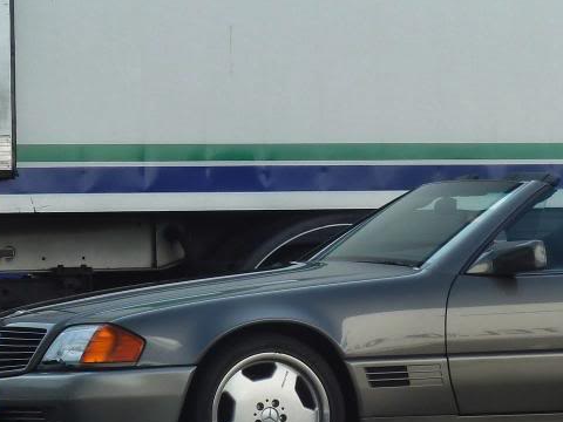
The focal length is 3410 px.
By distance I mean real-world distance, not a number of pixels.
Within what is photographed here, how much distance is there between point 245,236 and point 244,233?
3 cm

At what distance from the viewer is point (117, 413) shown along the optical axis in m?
12.9

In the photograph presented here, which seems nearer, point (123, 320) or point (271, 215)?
point (123, 320)

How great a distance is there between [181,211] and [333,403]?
5176mm

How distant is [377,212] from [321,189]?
3.15 m

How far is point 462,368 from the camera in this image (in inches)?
529

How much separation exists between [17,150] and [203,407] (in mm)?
4990

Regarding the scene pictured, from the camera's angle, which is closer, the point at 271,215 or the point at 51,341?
the point at 51,341

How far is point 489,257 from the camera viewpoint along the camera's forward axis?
1374 centimetres

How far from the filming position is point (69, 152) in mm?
17878

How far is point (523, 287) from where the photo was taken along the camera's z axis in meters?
13.7

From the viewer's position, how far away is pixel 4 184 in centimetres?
1772

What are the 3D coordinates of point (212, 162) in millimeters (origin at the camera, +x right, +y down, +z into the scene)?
(-365, -259, 18147)

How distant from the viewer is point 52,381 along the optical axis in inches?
513

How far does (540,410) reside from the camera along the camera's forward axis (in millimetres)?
13578

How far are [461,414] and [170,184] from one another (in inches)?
193

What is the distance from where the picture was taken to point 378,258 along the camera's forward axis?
565 inches

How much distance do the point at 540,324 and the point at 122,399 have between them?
179 cm

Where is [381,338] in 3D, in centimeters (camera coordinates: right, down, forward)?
(39, 50, 1334)

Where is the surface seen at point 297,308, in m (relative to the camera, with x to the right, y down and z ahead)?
(0.06, 0.38, 13.26)
